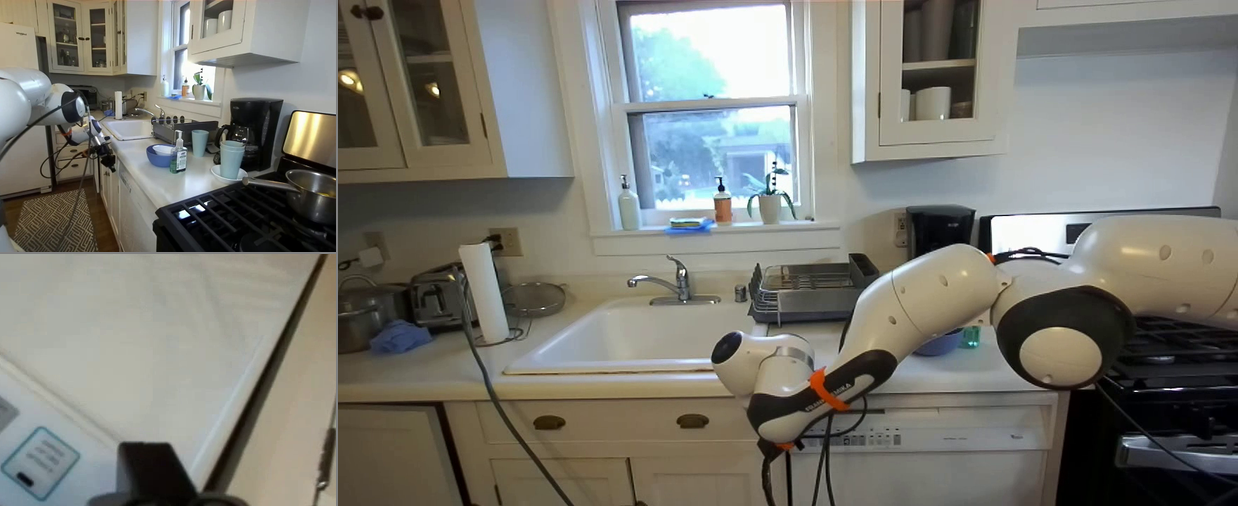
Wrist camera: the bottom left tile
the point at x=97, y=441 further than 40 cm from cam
no
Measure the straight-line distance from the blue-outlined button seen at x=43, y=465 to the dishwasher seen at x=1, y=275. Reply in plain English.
From the blue-outlined button seen at x=43, y=465 to the dishwasher seen at x=1, y=275 it is 11.6 cm.
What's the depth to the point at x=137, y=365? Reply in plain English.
The point at x=137, y=365 has a depth from the camera of 28.3 cm.
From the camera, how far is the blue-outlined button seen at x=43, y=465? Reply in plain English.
The distance between the lens and the blue-outlined button seen at x=43, y=465 is 19.5 cm.
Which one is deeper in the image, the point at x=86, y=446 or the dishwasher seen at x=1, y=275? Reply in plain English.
Given the dishwasher seen at x=1, y=275 and the point at x=86, y=446, the farther one from the lens is the dishwasher seen at x=1, y=275.
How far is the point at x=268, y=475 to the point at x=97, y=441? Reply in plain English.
distance from the point at x=268, y=475 to the point at x=97, y=441 is roughly 11.5 cm
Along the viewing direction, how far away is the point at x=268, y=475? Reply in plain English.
Along the camera's viewing axis, the point at x=268, y=475 is 30.3 cm out.
